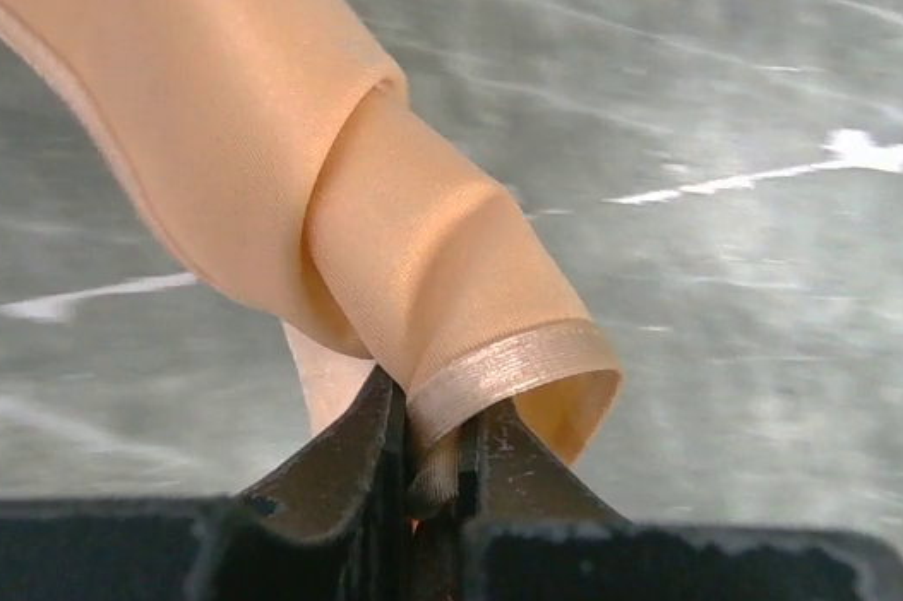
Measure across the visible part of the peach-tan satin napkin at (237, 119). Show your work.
Actual size ≈ 6.0 cm
Opposite edges: (137, 209), (354, 14)
Size in pixels = √((354 − 137)² + (209 − 14)²) = 292 px
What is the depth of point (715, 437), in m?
0.288
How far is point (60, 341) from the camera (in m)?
0.252
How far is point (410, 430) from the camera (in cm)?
10.3
